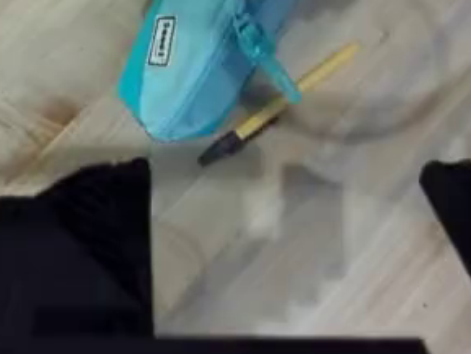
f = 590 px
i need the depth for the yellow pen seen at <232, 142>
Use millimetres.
414

